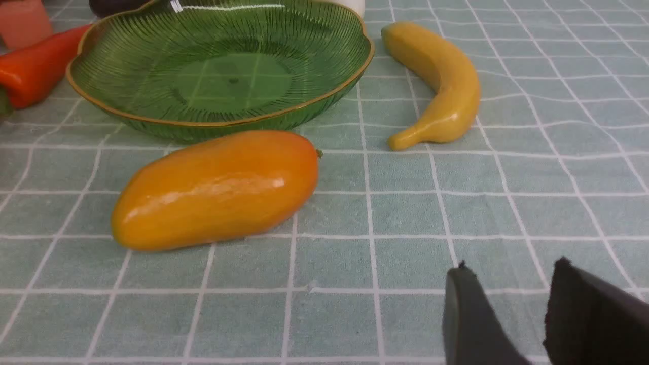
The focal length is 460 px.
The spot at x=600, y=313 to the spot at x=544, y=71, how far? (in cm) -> 39.9 centimetres.
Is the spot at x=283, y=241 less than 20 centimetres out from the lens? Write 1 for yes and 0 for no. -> 0
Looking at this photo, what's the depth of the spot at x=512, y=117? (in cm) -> 37.8 centimetres.
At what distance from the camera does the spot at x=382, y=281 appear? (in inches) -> 10.3 inches.
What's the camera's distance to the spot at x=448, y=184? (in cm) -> 31.9 centimetres.
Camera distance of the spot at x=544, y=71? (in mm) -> 433 millimetres.
